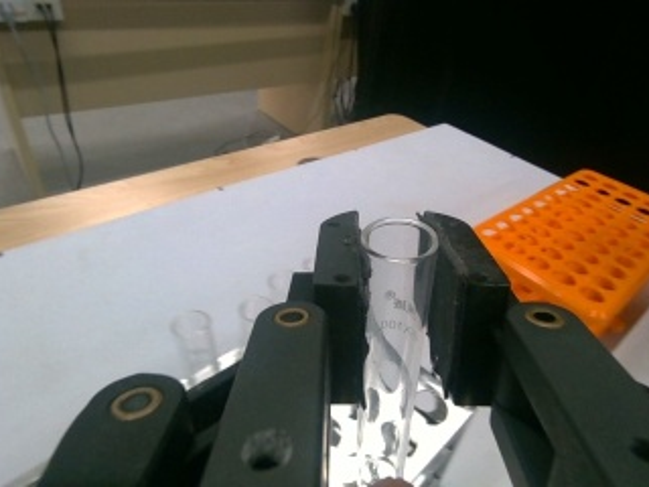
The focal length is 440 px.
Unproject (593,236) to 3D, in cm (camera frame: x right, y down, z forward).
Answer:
(23.8, -0.6, 37.7)

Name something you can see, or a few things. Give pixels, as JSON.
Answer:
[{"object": "glass tube", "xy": [390, 305]}]

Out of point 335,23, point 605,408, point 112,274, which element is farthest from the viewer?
point 335,23

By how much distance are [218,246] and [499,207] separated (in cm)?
31.7

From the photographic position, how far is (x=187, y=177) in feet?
1.719

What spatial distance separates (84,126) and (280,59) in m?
0.935

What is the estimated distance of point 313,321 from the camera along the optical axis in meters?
0.072

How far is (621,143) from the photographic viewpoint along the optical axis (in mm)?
994

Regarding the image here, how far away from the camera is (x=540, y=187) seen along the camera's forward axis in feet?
1.795

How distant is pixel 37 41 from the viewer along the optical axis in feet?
4.178

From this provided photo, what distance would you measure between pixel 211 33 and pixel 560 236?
4.949 ft

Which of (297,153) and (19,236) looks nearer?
(19,236)

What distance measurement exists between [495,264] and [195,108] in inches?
94.43

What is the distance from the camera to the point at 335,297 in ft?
0.265

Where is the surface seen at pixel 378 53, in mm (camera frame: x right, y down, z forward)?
(177, -620, 1429)

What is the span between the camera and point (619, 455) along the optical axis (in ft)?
0.151

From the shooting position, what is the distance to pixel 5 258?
0.364 m

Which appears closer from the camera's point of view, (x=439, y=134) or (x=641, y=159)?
(x=439, y=134)
